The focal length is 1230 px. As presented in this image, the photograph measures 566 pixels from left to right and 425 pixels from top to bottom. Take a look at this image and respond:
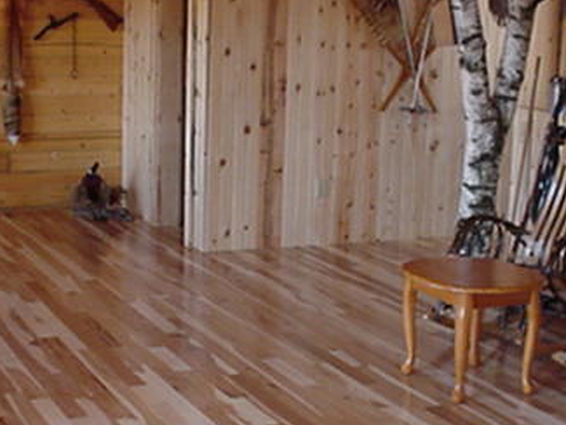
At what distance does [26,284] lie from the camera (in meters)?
6.60

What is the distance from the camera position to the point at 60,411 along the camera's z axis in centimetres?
462

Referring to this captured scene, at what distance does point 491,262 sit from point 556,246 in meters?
0.34

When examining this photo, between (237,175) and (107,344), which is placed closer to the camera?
(107,344)

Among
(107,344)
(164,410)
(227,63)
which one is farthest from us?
(227,63)

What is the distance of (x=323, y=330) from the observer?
5934mm

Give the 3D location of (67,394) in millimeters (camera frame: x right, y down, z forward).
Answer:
(-850, 717, 4819)

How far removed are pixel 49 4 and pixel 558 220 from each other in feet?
14.4

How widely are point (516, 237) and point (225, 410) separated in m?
1.79

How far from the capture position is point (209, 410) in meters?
4.71

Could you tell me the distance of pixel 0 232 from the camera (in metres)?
8.01

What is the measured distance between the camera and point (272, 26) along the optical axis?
7.59 meters

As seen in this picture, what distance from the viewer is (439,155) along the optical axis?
827 cm

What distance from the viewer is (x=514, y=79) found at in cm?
601

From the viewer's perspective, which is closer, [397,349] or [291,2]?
[397,349]

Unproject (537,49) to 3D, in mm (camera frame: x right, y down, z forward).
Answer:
(1530, -980, 7467)

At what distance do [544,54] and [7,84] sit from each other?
11.9 feet

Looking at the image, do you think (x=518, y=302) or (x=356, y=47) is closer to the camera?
(x=518, y=302)

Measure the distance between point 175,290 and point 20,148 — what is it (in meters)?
2.64

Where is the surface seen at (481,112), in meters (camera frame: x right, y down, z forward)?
(0.97, -0.49, 6.02)

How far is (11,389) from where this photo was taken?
4.85 m

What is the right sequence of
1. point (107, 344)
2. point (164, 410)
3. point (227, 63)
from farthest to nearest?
point (227, 63)
point (107, 344)
point (164, 410)

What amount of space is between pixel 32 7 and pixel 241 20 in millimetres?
1876
